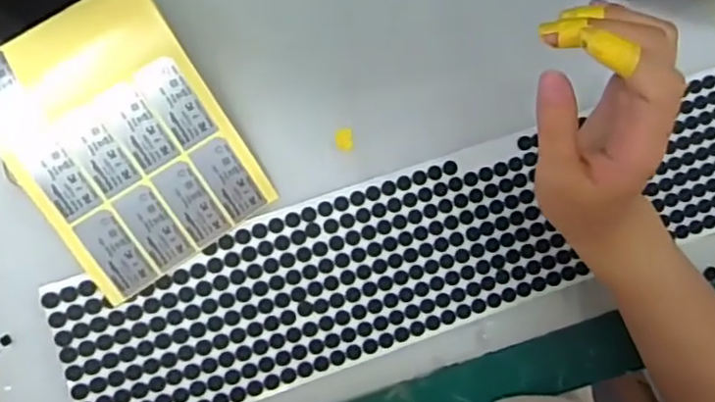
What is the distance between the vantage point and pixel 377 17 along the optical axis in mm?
442

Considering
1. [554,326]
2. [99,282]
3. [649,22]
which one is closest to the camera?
[649,22]

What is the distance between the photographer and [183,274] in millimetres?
421

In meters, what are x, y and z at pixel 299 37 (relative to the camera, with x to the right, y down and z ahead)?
(-0.037, -0.106, 0.432)

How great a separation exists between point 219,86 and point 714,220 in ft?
1.14

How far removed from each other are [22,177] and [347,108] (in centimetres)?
19.9

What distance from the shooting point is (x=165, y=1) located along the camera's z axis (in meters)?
0.42

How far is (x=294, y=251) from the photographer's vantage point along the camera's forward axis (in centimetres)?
42.8

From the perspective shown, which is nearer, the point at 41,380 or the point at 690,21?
the point at 41,380

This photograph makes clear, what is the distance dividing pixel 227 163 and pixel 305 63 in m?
0.08

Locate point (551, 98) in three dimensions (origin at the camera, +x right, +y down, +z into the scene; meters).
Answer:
(0.090, -0.048, 0.308)

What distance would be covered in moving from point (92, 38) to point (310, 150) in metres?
0.14

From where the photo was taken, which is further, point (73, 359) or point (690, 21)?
point (690, 21)

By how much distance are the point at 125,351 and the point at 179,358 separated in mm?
33

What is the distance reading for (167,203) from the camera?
40.8 centimetres

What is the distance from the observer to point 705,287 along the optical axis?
1.322 feet

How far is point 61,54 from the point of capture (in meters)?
0.39

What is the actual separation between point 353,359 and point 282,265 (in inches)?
2.96

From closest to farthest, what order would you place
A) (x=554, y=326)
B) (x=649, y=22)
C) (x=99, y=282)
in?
(x=649, y=22) < (x=99, y=282) < (x=554, y=326)

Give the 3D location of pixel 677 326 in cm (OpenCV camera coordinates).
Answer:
(18.8, 7.3, 39.6)

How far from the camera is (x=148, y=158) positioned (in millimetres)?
401

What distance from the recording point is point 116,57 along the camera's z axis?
1.272 feet

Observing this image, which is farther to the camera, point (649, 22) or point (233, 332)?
point (233, 332)
